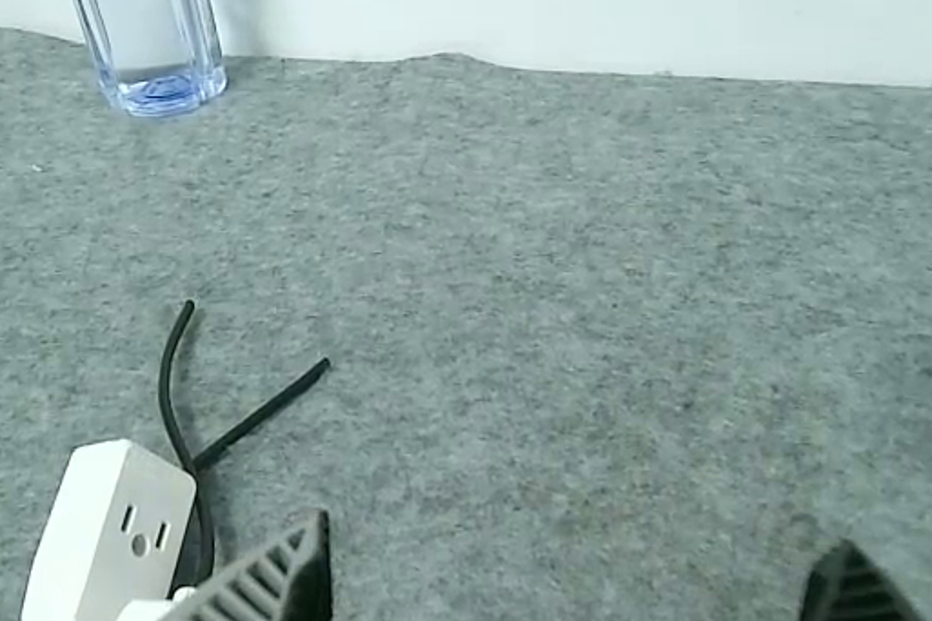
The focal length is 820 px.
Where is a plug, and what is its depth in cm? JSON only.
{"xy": [113, 538], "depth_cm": 20.2}
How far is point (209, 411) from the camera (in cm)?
27.2
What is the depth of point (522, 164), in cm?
36.4
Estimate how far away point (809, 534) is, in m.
0.232
